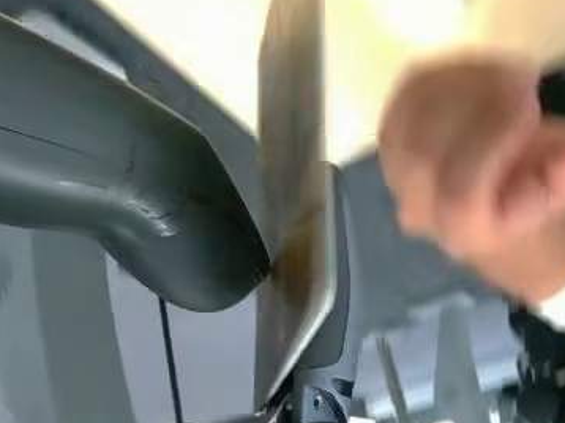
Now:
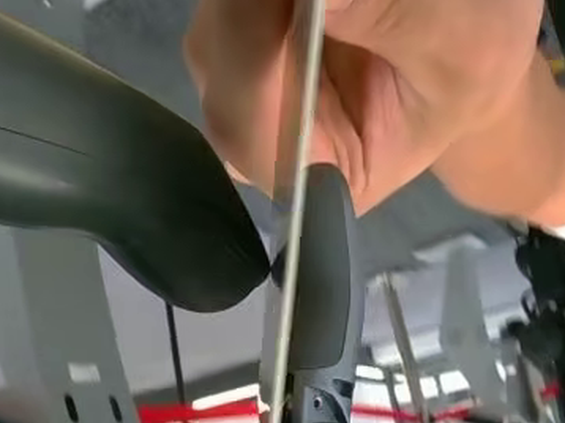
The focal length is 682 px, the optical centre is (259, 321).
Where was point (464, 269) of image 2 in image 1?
[456, 326]
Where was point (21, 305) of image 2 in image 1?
[47, 387]
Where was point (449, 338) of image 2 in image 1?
[443, 394]
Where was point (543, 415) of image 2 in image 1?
out of view
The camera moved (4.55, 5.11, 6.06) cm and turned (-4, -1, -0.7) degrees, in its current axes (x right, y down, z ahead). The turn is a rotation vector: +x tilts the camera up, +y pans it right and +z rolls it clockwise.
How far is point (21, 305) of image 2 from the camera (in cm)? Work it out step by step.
In image 1: (47, 387)
Lens distortion: small
Without the rotation = (47, 387) rotated by (4, 1, 0.7) degrees = (60, 336)
Parallax in x = 60 - 21 = 39 px
Pixels from centre = 60 - 259 = -199 px
Depth = (focal length × move right - pixels from centre × move ahead) / parallax = (682 × 4.55 - (-199) × 6.06) / 39 = (3103.1 - (-1205.94)) / 39 = 4309.04 / 39 = 110.5 cm
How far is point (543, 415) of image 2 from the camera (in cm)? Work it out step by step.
In image 1: out of view, so can't triangulate
Estimated depth ≈ 182.1 cm
